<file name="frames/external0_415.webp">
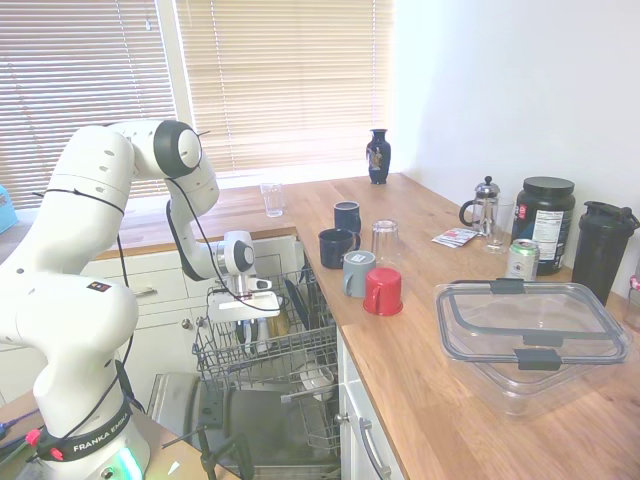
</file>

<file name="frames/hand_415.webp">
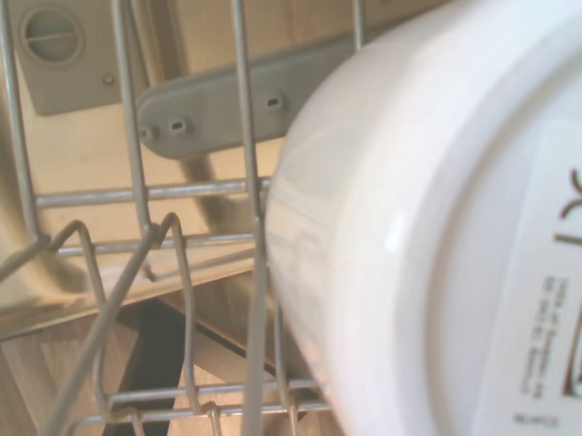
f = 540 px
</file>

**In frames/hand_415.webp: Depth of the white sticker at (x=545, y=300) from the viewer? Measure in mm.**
68 mm

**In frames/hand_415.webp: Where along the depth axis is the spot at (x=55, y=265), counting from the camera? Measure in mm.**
429 mm

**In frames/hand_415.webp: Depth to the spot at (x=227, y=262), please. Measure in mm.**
465 mm

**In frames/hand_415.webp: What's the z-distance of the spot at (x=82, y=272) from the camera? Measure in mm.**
438 mm

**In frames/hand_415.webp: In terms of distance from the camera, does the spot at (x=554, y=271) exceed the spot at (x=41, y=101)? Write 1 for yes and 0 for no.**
0

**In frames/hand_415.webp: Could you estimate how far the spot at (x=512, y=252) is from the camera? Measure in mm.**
68 mm

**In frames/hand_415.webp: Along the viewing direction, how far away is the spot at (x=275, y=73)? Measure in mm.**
192 mm

